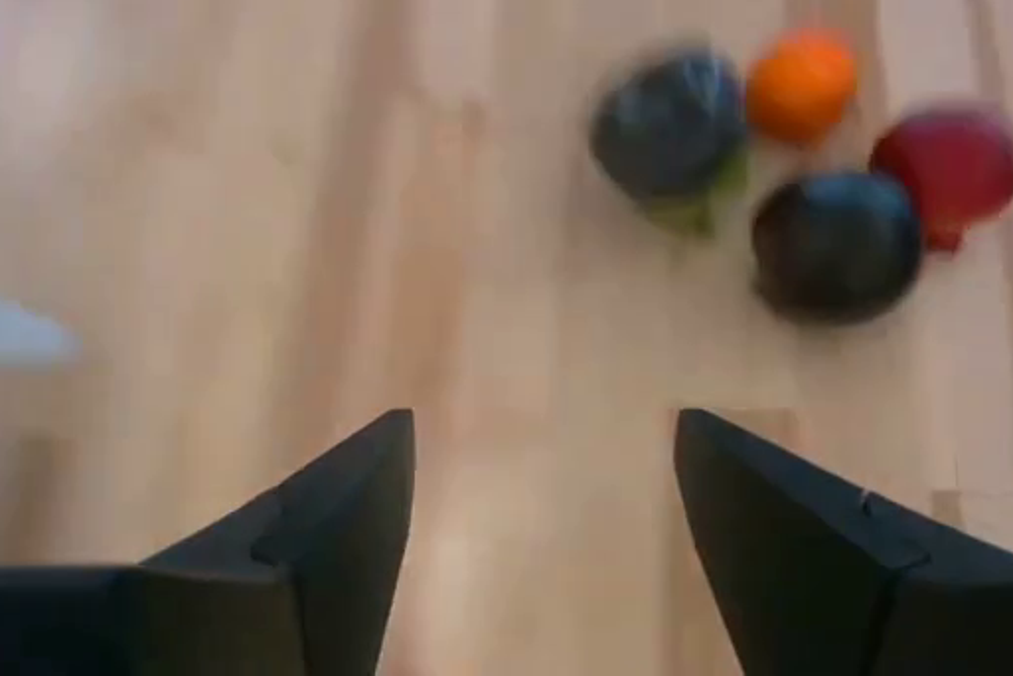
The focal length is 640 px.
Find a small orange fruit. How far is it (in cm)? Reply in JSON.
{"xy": [802, 80], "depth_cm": 25.1}
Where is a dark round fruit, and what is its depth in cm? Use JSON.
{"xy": [838, 238], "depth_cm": 21.7}
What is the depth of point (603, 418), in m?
0.26
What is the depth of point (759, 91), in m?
0.26
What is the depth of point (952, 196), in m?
0.22
